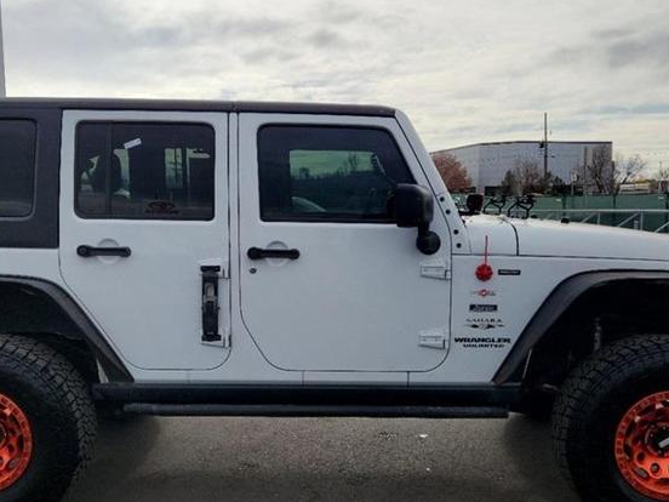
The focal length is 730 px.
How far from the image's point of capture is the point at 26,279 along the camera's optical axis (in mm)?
3384

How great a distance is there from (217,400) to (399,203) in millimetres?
1288

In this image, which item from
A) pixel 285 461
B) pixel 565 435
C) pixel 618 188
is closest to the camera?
pixel 565 435

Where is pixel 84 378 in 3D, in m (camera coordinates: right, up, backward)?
(-1.34, -0.69, -3.84)

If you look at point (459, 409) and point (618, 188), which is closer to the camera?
point (459, 409)

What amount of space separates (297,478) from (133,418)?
150 cm

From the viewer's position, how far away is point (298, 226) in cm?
344

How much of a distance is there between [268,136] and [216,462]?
6.48ft

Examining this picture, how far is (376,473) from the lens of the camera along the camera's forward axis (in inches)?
161

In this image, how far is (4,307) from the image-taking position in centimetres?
367

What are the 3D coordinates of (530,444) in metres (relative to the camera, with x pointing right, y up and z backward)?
(1.24, -1.23, -4.61)

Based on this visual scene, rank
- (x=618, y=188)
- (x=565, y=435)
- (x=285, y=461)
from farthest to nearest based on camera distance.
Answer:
(x=618, y=188)
(x=285, y=461)
(x=565, y=435)

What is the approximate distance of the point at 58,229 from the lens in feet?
11.2

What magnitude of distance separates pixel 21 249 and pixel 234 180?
3.44 ft

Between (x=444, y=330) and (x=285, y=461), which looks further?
(x=285, y=461)

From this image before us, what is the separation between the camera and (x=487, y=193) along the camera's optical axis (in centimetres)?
568

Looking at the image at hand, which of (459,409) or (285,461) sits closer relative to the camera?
(459,409)

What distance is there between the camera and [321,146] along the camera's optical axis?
11.6 feet

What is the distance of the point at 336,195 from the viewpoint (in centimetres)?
351

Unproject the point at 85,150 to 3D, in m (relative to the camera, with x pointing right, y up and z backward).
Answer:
(-1.18, 0.47, -3.46)

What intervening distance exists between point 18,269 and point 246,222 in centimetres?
109

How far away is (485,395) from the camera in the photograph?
11.4ft

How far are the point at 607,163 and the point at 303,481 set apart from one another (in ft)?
232
